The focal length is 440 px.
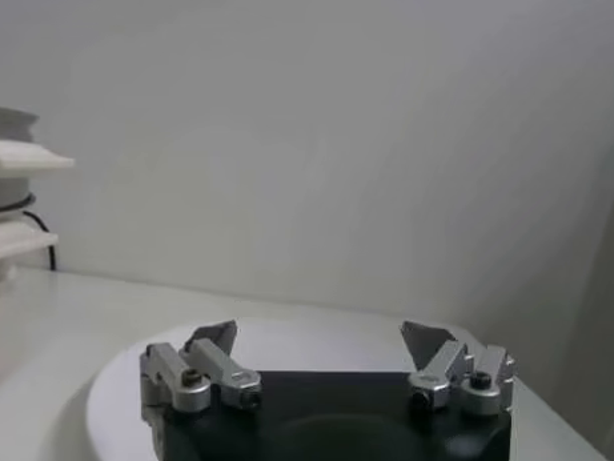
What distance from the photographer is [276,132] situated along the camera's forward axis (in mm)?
647

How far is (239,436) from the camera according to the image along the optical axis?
12.6cm

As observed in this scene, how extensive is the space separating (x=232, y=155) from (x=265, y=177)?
0.060 m

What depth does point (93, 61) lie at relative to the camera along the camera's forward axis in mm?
606

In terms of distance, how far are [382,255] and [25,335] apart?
492 millimetres

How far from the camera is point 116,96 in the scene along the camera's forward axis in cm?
61.8

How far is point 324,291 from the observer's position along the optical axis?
2.306ft

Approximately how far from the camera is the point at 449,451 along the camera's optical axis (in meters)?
0.123

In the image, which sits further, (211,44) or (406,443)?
(211,44)

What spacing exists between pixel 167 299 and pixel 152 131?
244mm

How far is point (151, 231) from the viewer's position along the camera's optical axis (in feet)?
2.151

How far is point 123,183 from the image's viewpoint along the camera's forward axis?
639mm

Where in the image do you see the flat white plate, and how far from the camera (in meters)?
[124, 395], 0.336 meters

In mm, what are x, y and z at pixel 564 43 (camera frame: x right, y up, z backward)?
(394, 287, -667)

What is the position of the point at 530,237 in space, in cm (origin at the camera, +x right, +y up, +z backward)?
(37.0, -1.2, -72.4)

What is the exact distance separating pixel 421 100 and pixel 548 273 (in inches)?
14.39

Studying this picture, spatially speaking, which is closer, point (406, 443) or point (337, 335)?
point (406, 443)

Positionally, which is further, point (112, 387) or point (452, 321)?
point (452, 321)
